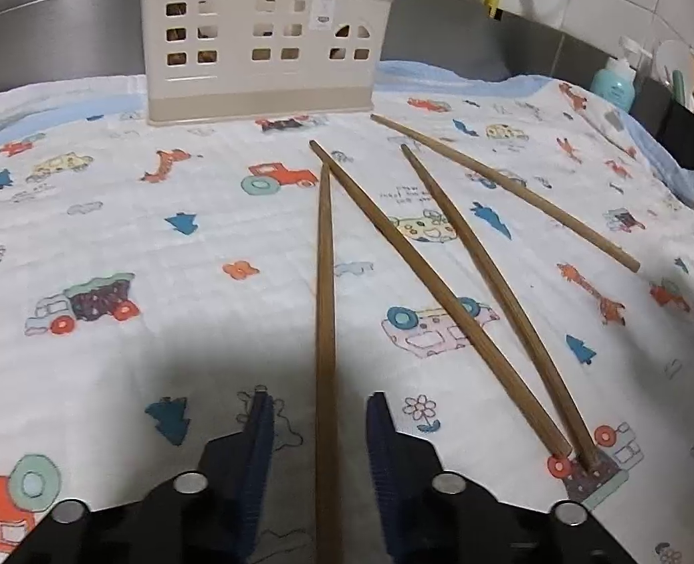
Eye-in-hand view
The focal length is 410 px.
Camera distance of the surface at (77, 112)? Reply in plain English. Roughly 27.7 cm from the viewpoint.
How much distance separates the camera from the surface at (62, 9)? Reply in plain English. It's roughly 23.7 cm from the lens.
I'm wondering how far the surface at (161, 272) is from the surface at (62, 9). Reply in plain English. 29.9 cm or so.
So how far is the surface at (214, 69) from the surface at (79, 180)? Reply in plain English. ~12.5 cm
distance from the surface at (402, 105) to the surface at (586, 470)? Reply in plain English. Around 34.2 cm.
